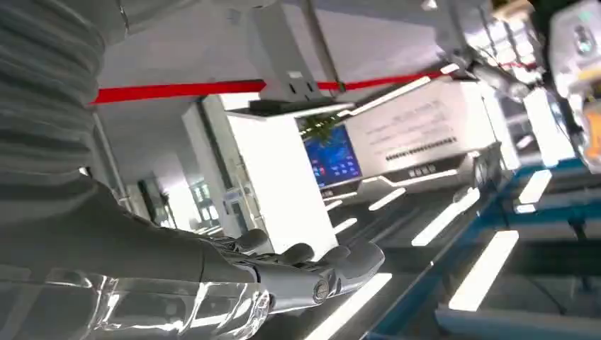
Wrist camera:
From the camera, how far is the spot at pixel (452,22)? 2.88 m
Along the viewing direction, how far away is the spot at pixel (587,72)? 1.42 m
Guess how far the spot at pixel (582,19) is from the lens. 1.38 m
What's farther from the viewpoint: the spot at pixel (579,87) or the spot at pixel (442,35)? the spot at pixel (442,35)
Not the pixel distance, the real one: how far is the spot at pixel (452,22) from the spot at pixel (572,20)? 1.65 m
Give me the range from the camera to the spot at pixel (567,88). 1.50 m
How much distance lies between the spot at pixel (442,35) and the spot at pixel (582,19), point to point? 1.72 m
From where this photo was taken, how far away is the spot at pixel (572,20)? 1.40 m
